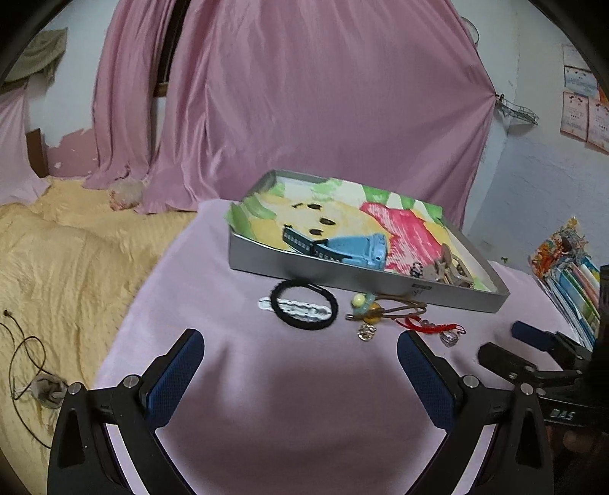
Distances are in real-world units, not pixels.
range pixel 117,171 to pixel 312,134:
1210 millimetres.
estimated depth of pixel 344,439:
108 millimetres.
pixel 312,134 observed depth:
865 millimetres.
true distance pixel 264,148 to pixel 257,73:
340 millimetres.
